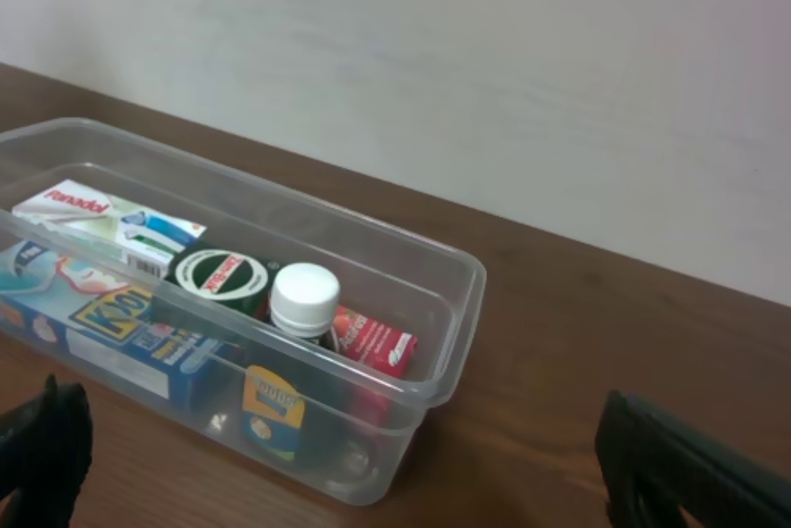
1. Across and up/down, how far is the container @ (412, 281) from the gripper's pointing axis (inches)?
Shift 1.7 inches right and 3.5 inches down.
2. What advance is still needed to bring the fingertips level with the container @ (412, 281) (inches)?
8.5 inches from the fingertips.
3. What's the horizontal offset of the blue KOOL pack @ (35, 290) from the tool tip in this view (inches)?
6.9 inches left or so.
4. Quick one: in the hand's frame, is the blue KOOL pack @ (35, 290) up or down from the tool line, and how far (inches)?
Move the gripper 3.0 inches down.
